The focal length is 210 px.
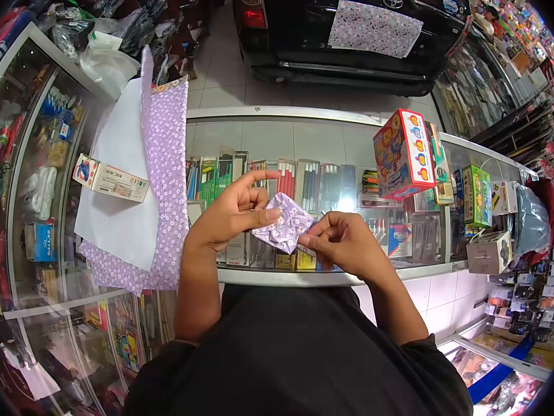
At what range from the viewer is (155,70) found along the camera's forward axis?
2.975 feet

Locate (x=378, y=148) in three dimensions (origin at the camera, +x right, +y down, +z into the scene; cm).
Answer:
(21.6, -12.5, 40.5)

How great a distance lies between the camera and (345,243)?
269mm

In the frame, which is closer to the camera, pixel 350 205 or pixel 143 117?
pixel 143 117

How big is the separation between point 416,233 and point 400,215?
0.270 ft

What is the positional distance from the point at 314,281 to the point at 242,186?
224 millimetres

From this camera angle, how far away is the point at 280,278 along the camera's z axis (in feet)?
1.247

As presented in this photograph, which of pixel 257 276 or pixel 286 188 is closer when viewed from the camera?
pixel 257 276

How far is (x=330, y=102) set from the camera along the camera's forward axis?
1542 millimetres

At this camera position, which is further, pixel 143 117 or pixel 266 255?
pixel 266 255

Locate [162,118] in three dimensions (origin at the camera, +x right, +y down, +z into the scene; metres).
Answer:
(-0.281, -0.218, 0.433)

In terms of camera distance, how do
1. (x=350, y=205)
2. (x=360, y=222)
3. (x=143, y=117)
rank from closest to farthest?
(x=360, y=222) → (x=143, y=117) → (x=350, y=205)

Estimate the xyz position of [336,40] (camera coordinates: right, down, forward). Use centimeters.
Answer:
(31.3, -84.9, 80.2)

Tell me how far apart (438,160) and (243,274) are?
1.468ft

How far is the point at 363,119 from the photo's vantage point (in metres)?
0.430

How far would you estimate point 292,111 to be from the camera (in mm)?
436

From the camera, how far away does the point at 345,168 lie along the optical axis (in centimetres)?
61.7

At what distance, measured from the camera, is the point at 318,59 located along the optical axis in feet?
5.323

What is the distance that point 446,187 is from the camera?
399 millimetres

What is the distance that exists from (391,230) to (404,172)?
0.331m

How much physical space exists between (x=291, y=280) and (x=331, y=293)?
80 mm

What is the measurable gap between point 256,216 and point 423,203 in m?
0.579

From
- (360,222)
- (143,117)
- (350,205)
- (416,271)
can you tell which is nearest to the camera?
(360,222)
